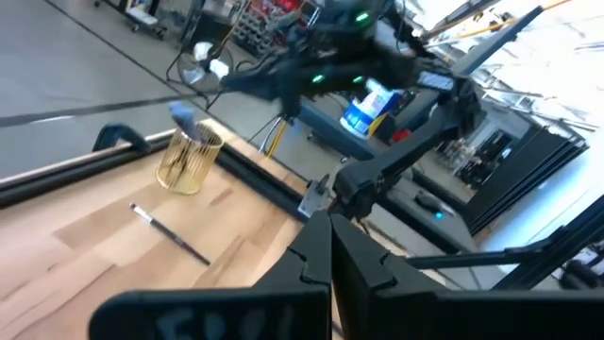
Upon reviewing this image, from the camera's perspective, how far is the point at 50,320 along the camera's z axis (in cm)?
27.3

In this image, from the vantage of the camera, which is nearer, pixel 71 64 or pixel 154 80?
pixel 71 64

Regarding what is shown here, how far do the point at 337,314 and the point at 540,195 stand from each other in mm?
3935

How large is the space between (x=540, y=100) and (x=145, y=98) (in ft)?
14.26

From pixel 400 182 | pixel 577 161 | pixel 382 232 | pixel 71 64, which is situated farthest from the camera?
pixel 577 161

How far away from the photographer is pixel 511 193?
3.55 meters

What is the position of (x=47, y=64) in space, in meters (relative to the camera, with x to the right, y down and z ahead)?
(-1.795, -0.755, 2.111)

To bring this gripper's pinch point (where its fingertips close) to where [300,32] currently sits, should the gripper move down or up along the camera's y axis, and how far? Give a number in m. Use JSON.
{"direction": "up", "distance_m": 0.206}

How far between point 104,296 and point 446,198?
1.18m

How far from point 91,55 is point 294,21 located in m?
2.90

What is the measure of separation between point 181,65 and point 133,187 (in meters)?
3.01

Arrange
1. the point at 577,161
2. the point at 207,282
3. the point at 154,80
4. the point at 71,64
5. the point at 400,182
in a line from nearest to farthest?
1. the point at 207,282
2. the point at 400,182
3. the point at 71,64
4. the point at 154,80
5. the point at 577,161

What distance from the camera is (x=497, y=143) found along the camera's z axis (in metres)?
4.00

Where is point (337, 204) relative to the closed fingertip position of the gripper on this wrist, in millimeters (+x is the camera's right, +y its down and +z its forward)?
(57, 46, 522)

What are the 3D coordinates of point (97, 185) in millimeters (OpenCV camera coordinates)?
(-292, 18, 428)

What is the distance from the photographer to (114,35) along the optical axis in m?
3.13

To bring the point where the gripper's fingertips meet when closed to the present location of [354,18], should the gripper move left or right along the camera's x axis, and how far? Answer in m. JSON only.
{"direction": "right", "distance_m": 0.055}

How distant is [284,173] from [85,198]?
1.484ft

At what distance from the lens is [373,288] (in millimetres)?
60

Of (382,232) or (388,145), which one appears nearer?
(382,232)

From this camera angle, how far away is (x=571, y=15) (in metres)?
3.27

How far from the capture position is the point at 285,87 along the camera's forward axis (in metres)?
0.41

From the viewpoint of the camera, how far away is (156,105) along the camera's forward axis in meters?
2.46

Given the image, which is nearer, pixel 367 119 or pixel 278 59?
pixel 278 59

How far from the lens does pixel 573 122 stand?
3.61m

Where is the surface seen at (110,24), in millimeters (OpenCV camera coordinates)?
(-2148, -1648, 3349)

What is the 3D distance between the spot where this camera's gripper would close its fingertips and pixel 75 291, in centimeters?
32.3
